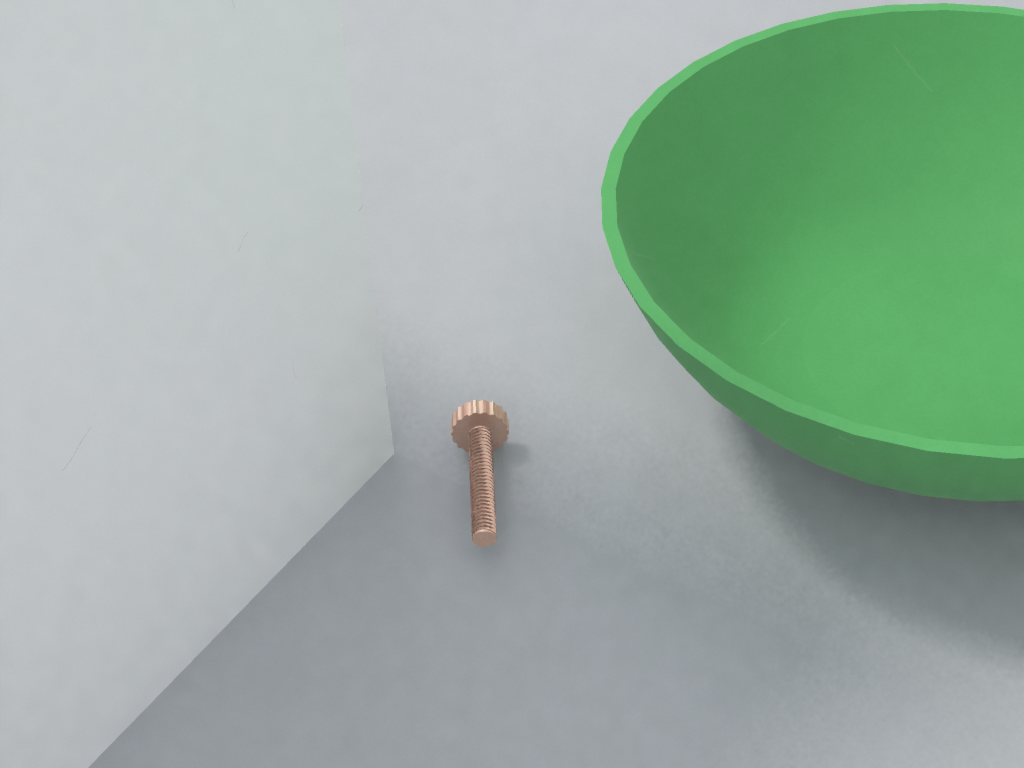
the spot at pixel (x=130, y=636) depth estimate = 33.0 centimeters
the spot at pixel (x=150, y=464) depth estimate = 31.7 centimeters
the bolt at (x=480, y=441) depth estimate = 37.9 centimeters
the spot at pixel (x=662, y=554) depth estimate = 36.5 centimeters
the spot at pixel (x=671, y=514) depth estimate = 37.3 centimeters
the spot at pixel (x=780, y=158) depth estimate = 42.4 centimeters
